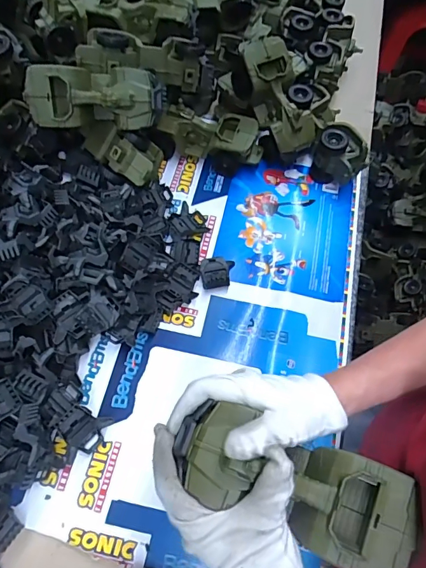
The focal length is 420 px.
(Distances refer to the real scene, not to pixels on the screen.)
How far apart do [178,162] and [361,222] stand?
1.046 ft

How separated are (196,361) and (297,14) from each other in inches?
26.90

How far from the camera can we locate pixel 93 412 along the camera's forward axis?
1.717 ft

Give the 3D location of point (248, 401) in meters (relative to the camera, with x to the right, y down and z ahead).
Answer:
(0.028, 0.095, 0.336)

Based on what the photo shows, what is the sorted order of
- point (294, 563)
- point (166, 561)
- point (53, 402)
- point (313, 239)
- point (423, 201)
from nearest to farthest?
point (294, 563) < point (166, 561) < point (53, 402) < point (313, 239) < point (423, 201)

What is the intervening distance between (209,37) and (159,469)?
0.77 metres

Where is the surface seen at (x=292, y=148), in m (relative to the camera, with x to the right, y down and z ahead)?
(0.127, -0.215, 0.692)

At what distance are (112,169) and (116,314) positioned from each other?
244 mm

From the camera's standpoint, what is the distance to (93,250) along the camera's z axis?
57.0 centimetres

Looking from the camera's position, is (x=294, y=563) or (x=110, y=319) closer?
(x=294, y=563)

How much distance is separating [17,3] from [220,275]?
20.80 inches

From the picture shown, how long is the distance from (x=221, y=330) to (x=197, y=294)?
0.06 m

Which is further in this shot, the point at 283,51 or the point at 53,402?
the point at 283,51

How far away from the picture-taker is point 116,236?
0.60 meters

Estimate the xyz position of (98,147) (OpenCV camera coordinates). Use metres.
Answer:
(-0.179, -0.213, 0.683)

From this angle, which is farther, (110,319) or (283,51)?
(283,51)

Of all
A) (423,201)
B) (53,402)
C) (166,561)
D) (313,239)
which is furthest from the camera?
(423,201)

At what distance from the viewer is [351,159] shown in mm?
679

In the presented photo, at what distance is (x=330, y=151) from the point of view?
2.224 feet

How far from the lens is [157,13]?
678 millimetres

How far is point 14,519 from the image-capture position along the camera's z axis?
1.516 ft

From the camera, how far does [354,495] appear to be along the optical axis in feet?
1.07

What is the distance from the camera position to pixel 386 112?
114.8 centimetres
